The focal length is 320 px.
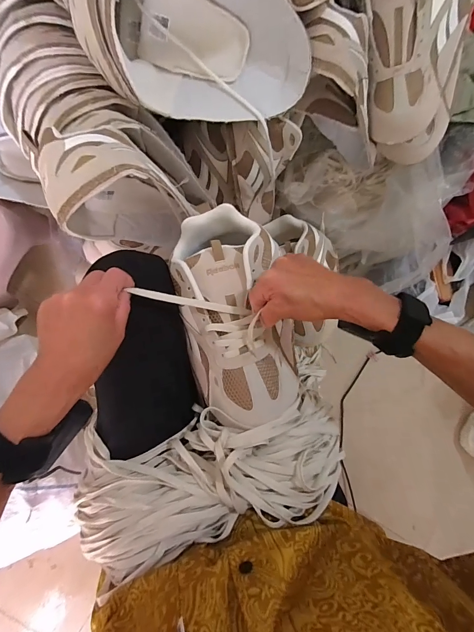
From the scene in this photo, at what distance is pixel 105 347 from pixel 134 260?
0.374 meters

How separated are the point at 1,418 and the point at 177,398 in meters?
0.178

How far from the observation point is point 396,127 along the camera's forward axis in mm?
468

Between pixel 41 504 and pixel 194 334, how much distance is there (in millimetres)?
486

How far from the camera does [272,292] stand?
0.294 m

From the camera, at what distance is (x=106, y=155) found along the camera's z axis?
0.324m

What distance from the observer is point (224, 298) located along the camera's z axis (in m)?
0.351

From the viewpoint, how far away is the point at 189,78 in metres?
0.424

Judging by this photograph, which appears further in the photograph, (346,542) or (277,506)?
(277,506)

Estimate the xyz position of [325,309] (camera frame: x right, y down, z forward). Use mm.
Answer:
(82, -6, 290)

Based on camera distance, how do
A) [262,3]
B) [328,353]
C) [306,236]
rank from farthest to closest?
[328,353]
[306,236]
[262,3]

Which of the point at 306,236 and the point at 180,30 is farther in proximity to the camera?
the point at 306,236

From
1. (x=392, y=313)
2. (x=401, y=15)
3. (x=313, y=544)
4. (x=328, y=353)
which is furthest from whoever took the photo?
(x=328, y=353)

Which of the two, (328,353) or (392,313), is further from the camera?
(328,353)

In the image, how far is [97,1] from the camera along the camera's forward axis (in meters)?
0.323

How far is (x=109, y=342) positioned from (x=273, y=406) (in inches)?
7.22

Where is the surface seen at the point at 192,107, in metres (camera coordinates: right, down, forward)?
(-0.057, -0.271, 0.410)

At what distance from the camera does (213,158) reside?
1.674 ft

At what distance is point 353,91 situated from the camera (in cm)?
42.2

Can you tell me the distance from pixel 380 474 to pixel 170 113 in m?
0.913

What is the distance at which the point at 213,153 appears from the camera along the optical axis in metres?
0.504

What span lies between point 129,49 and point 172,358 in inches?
16.06

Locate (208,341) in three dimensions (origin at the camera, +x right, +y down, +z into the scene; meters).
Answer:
(-0.032, 0.028, 0.352)
